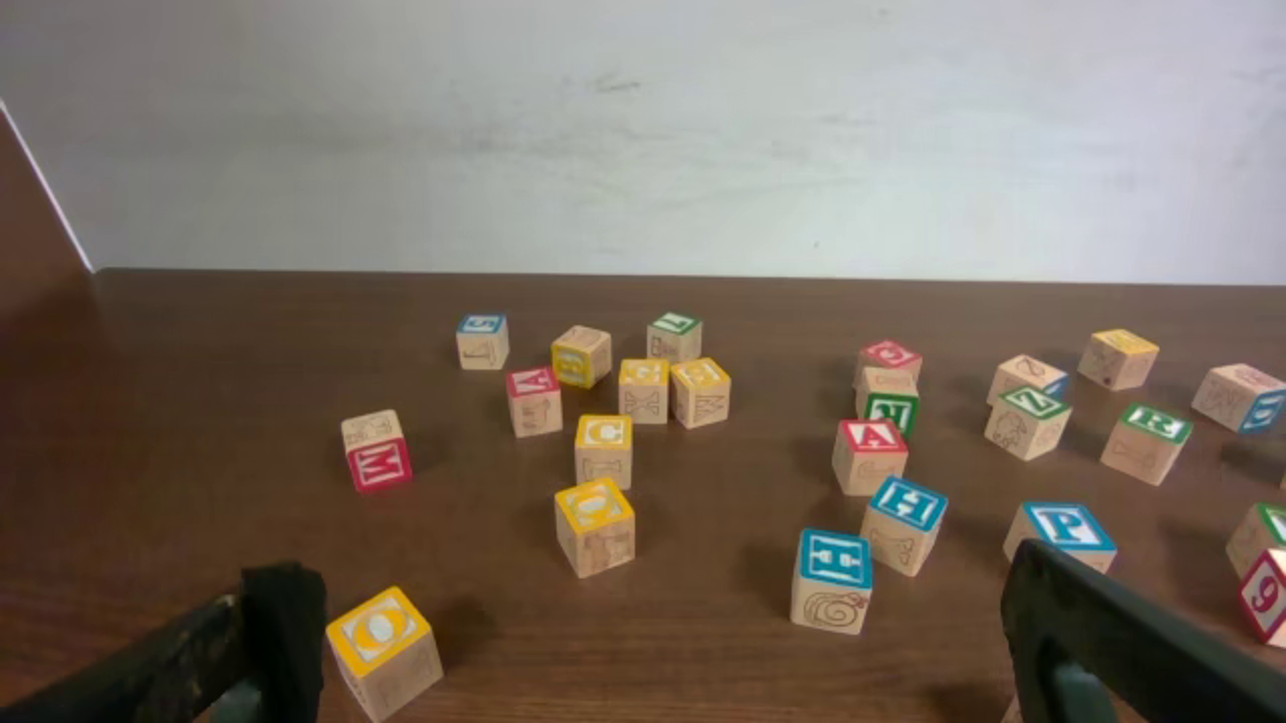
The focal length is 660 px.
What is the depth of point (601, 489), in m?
0.319
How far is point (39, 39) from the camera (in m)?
0.535
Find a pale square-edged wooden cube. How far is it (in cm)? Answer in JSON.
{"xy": [591, 509], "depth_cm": 30.8}
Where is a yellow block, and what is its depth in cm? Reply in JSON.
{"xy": [376, 631], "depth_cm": 24.8}
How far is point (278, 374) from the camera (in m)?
0.466
